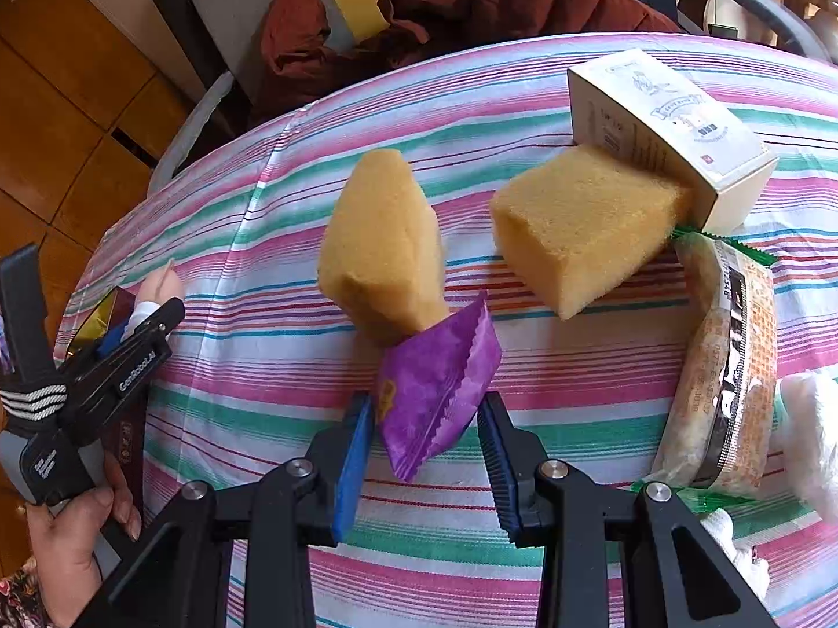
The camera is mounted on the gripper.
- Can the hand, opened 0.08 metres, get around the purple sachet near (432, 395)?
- yes
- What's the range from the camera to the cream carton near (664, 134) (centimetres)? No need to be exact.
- I'd say 10 centimetres.
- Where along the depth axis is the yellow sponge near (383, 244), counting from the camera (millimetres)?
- It's 112 millimetres away.
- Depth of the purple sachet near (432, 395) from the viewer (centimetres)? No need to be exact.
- 10 centimetres, roughly.
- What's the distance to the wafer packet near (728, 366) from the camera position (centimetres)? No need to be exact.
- 8 centimetres or so.
